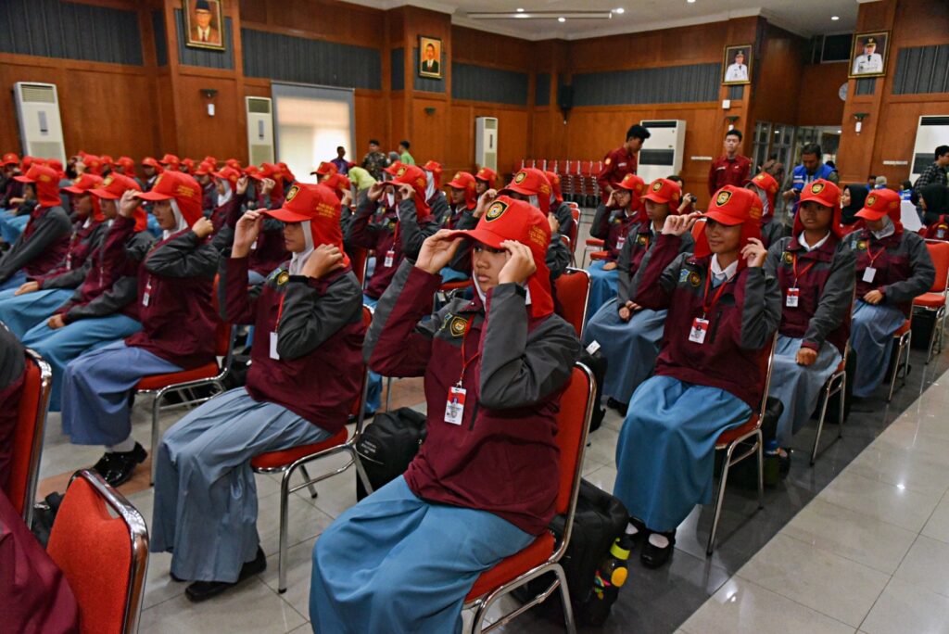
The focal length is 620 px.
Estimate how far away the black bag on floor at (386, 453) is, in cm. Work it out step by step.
Opposite edges: (422, 413), (372, 489)
Physical size ~ 36.9 cm
Apparent size = sqrt((422 - 372)**2 + (489 - 413)**2) = 91 px
Depth = focal length * physical size / apparent size = 620 * 36.9 / 91 = 251.4 cm
